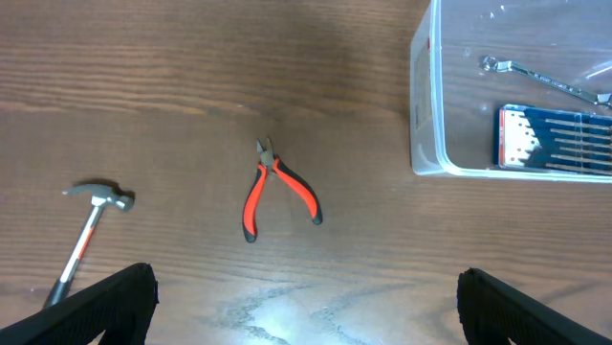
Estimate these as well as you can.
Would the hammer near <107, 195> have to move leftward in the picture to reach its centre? No
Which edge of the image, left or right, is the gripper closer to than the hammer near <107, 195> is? Right
